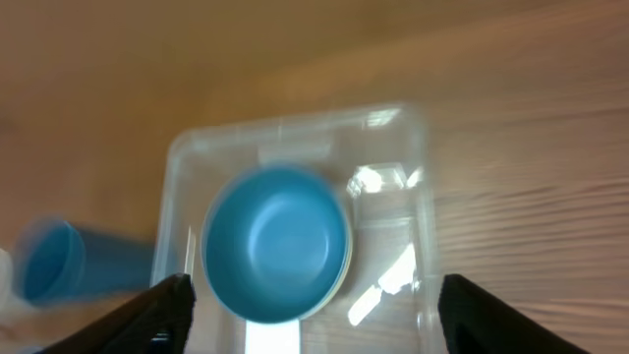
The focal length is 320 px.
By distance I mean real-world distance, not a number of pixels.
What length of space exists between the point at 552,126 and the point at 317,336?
0.378m

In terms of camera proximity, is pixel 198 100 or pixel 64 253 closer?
pixel 64 253

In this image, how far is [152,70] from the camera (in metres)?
0.587

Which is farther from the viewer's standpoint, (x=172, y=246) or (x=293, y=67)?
(x=293, y=67)

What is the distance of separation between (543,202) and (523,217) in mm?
28

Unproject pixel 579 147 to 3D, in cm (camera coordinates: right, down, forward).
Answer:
(30.4, -3.2, 35.9)

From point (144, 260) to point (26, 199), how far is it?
40.9 cm

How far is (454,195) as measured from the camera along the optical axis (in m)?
0.386

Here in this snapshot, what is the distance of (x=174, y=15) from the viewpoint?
47.4 cm

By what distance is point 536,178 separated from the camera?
0.364 meters

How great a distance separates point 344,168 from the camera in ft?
1.286

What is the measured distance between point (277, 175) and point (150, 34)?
34.0cm

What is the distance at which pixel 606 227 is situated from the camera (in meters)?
0.330

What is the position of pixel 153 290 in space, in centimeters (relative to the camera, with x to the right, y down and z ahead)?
(-4.0, 2.9, 8.0)

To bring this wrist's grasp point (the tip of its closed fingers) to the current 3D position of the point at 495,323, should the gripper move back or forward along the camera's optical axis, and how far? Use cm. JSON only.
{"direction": "back", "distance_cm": 2.8}

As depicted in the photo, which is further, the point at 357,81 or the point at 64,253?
the point at 357,81

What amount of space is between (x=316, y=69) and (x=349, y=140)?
224mm

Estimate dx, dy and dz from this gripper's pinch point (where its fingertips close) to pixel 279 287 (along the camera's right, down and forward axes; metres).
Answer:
(-0.039, 0.101, 0.291)

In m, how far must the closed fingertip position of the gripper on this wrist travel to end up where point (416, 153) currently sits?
0.220

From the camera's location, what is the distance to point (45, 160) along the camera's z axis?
0.652 meters

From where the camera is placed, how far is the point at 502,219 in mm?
363

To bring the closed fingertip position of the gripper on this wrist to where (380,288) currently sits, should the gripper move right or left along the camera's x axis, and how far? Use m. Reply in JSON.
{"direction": "right", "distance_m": 0.083}

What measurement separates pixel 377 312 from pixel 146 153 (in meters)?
0.465

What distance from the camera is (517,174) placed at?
37.1 centimetres

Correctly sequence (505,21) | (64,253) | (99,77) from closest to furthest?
(64,253), (505,21), (99,77)

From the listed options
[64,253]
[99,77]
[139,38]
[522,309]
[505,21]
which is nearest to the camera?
[522,309]

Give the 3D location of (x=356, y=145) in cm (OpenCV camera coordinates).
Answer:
(4.7, -3.2, 33.8)
